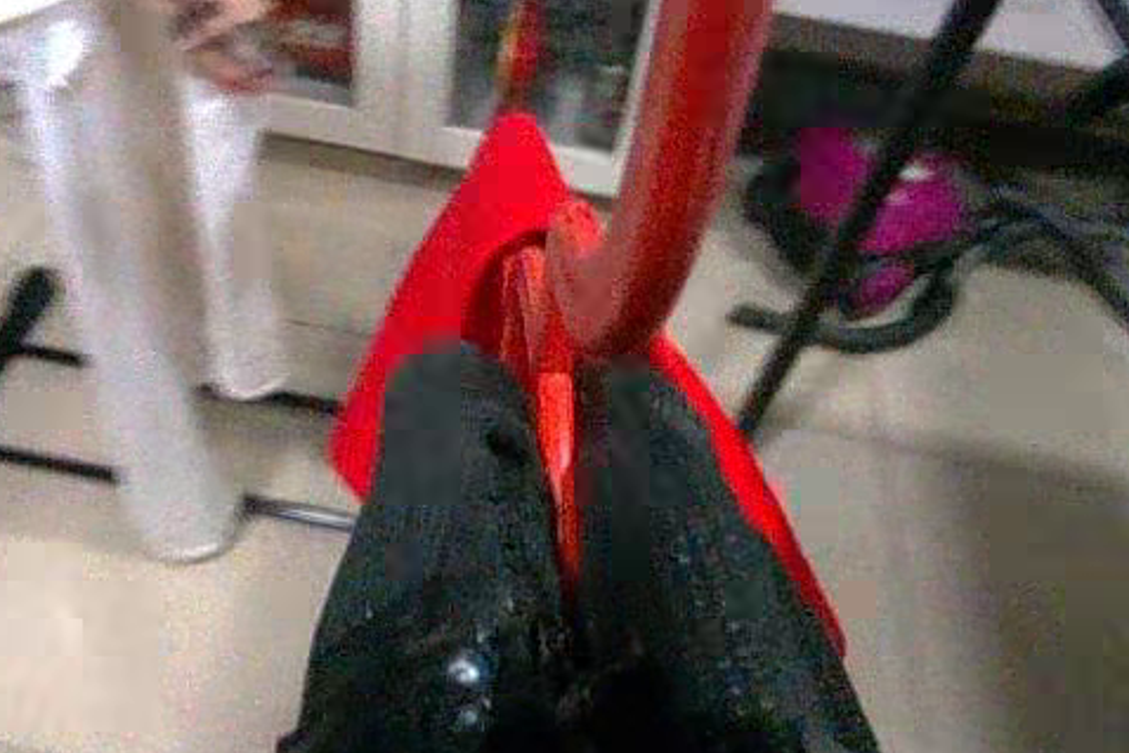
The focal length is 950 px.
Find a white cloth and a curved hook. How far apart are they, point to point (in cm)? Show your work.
White cloth: at (142, 149), depth ≈ 60.3 cm
Curved hook: at (700, 86), depth ≈ 5.4 cm
Difference across the image ≈ 22.4 cm
Depth difference = 60.3 − 5.4 = 54.9 cm
Distance = √(difference across the image² + depth difference²) = √(22.4² + 54.9²) = 59.3 cm
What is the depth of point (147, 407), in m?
0.784
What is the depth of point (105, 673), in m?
0.853
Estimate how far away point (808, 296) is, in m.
0.847
